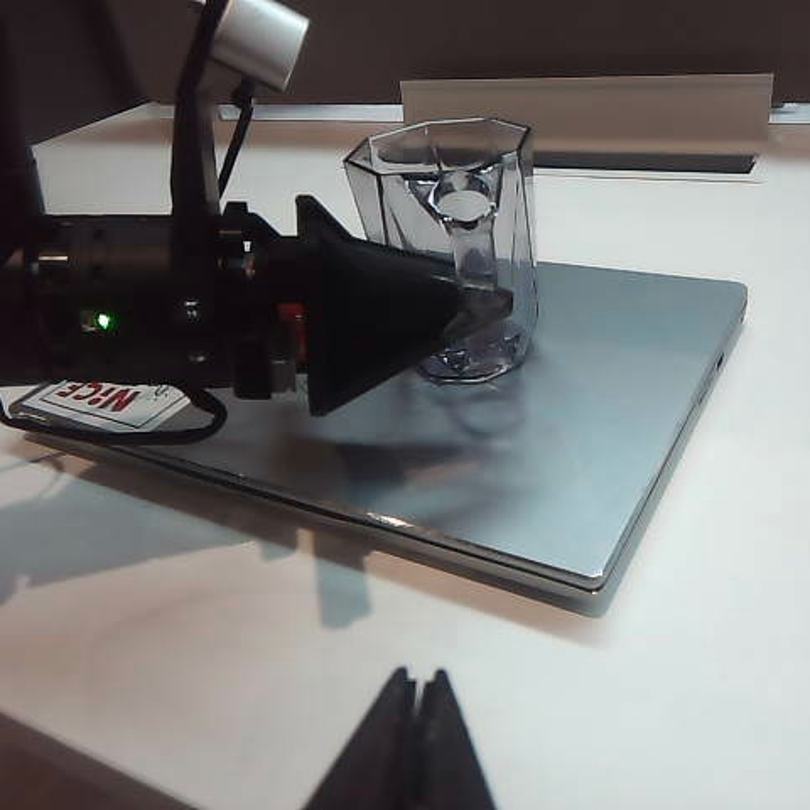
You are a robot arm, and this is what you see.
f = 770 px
the cup at [451, 235] distance along gripper axis:
22.8 cm
the white sticker at [112, 400] distance along gripper axis:
26.3 cm
the white sticker at [112, 400] left or right of hand:
left
